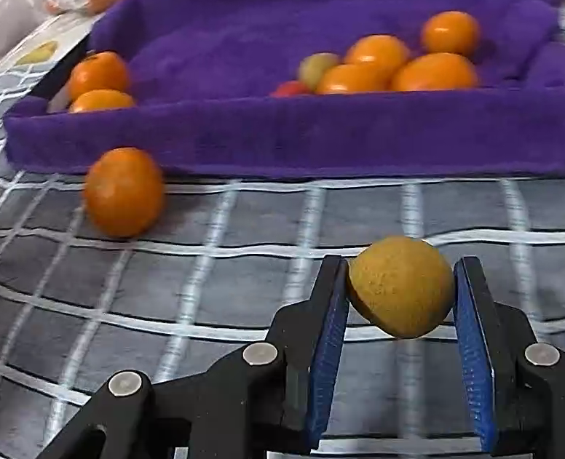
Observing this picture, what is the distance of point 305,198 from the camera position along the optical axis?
0.651 feet

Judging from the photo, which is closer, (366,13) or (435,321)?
(435,321)

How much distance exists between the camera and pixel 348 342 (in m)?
0.145

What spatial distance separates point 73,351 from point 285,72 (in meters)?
0.197

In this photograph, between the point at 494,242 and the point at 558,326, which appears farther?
the point at 494,242

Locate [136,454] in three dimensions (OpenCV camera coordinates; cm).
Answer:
(-2.5, 3.5, 6.2)

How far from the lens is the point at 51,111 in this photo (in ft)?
0.937

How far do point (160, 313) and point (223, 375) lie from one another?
0.106m

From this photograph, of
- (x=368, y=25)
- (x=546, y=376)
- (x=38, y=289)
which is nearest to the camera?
(x=546, y=376)

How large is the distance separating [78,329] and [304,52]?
0.213 metres

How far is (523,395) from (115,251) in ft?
0.596

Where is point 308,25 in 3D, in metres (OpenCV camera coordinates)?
(0.014, -0.147, 0.304)

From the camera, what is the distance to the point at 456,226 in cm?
16.5

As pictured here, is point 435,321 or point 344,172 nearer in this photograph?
point 435,321

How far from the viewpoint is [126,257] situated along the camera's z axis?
198mm

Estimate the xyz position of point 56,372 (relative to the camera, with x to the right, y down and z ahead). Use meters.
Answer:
(-0.095, 0.060, 0.161)

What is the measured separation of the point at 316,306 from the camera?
0.095 m

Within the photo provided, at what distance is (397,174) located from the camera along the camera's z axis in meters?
0.190

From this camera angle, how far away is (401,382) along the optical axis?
13.2 centimetres

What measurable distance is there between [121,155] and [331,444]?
0.486ft

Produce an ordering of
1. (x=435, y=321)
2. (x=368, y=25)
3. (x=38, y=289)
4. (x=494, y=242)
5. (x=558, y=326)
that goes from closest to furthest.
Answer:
(x=435, y=321)
(x=558, y=326)
(x=494, y=242)
(x=38, y=289)
(x=368, y=25)

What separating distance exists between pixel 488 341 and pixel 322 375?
3.1 cm

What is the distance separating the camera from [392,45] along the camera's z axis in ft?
0.690
